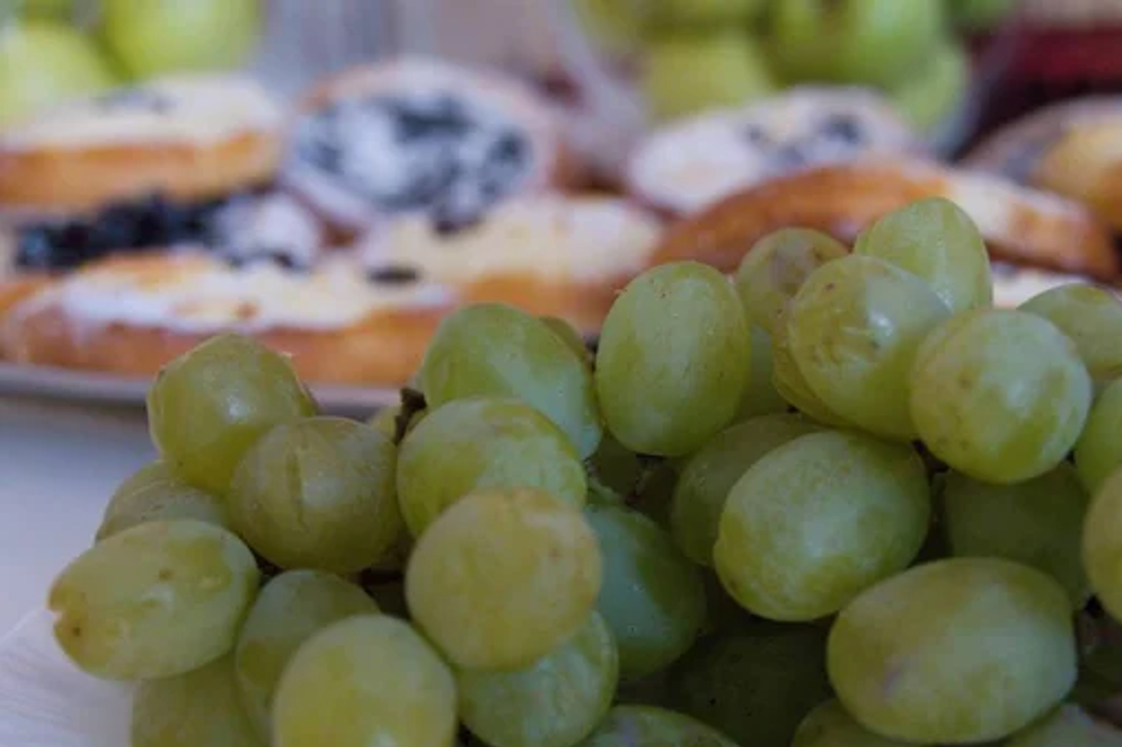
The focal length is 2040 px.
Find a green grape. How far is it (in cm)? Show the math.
Position in the image: (955, 653)
Endpoints: (829, 670), (1072, 633)
Apparent size = sqrt((1072 - 829)**2 + (670 - 633)**2) = 246 px
Physical size ~ 2.9 cm
Distance from the camera = focal length * physical size / apparent size = 2040 * 2.9 / 246 = 24.0 cm
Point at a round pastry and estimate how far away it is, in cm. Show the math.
Position in the image: (884, 193)
Endpoints: (676, 224), (1105, 228)
Apparent size = sqrt((1105 - 676)**2 + (228 - 224)**2) = 429 px
Physical size ~ 9.1 cm
Distance from the camera = focal length * physical size / apparent size = 2040 * 9.1 / 429 = 43.3 cm
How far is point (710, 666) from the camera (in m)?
0.26
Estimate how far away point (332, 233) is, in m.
0.57
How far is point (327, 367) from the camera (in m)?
0.42
